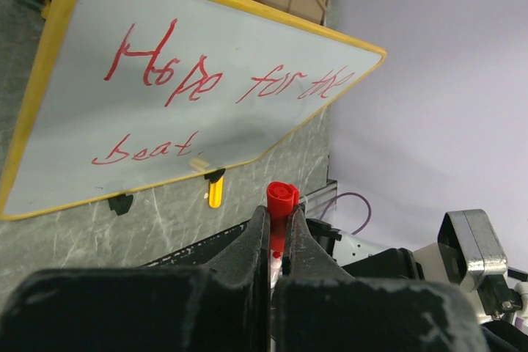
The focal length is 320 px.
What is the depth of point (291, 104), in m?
0.379
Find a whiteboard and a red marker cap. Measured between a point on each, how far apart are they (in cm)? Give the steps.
Whiteboard: at (185, 81), depth: about 22.2 cm
Red marker cap: at (282, 193), depth: about 13.3 cm
Gap in the image plane: about 10.4 cm
Depth gap = 22.2 - 13.3 = 8.9 cm
Total distance = sqrt(gap in the image plane^2 + depth gap^2) = sqrt(10.4^2 + 8.9^2) = 13.7 cm
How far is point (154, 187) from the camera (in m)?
0.425
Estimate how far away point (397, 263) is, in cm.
22.1
